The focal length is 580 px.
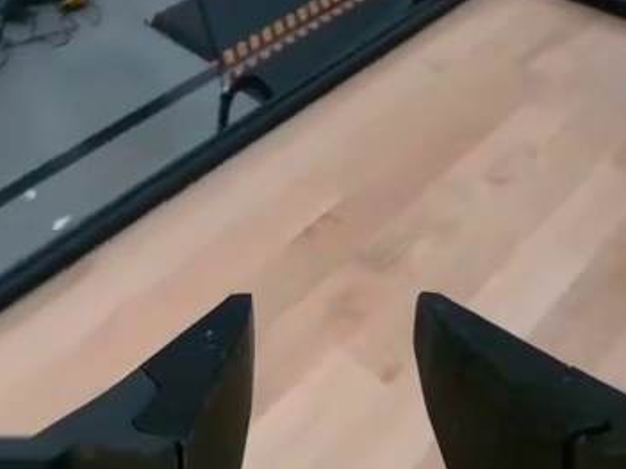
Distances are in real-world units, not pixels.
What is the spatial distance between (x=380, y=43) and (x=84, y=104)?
1.628 m

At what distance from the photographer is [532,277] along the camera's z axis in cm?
45.7

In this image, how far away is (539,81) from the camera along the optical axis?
0.610 m

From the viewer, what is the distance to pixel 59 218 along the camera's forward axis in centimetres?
165.8

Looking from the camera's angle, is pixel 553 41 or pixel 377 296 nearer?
pixel 377 296

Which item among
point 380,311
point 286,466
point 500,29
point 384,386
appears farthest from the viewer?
point 500,29

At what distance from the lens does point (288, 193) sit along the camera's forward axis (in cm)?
52.4

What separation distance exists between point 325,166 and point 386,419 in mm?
246

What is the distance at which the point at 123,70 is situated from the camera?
2.110 meters

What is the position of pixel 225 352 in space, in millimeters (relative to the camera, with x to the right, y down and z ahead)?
(-12, 16, 79)

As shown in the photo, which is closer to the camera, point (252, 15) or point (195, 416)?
point (195, 416)

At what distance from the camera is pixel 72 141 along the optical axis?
6.118ft

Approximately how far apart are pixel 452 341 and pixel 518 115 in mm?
533

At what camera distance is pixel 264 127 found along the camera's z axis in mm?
569

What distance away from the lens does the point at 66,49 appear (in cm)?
221.4

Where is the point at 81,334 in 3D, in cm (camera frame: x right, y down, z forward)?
(-17.9, 7.7, 43.8)

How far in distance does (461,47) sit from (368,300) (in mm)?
354

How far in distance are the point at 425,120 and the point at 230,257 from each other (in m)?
0.244

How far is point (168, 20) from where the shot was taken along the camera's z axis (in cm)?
230.0

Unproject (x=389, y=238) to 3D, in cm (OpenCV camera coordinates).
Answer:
(6.4, 0.3, 48.8)

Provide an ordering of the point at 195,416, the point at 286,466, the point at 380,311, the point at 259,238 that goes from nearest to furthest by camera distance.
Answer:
the point at 195,416
the point at 286,466
the point at 380,311
the point at 259,238

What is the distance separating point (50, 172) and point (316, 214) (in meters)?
1.513

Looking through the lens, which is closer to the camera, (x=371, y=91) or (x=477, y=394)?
(x=477, y=394)
